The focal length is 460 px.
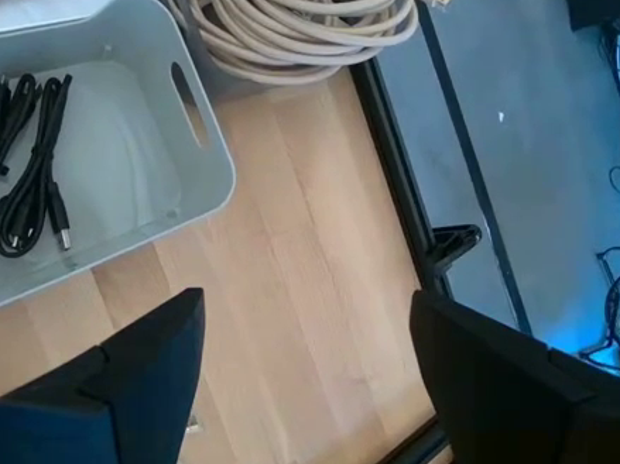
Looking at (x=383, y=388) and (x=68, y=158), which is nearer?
(x=68, y=158)

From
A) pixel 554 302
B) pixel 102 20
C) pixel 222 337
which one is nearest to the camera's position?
pixel 102 20

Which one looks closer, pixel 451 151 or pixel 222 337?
pixel 222 337

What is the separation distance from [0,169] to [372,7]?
268 millimetres

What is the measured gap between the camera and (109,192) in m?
0.316

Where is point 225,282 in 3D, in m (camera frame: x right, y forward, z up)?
(-0.068, 0.365, -0.040)

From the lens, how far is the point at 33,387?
5.9 centimetres

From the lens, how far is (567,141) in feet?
7.774

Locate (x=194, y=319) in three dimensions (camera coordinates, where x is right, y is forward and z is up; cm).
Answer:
(-2.4, 9.2, -1.8)

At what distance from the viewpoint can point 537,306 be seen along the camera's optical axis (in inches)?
83.59

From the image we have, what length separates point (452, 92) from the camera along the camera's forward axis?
1.923m

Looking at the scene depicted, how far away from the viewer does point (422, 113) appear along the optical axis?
5.935 feet

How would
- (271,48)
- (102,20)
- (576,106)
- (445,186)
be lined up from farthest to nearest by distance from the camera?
(576,106), (445,186), (271,48), (102,20)

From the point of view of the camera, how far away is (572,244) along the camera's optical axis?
2.320 meters

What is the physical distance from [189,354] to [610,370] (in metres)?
2.683

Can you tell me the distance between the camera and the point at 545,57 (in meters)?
2.334

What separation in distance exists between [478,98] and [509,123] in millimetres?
218

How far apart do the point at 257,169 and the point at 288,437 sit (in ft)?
0.742

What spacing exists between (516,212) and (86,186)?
81.62 inches

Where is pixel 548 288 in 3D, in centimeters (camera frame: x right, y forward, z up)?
(107.1, 218.0, -25.5)

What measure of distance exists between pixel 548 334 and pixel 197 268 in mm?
2174

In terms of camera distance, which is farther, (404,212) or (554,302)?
(554,302)

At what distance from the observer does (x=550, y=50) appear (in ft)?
7.726
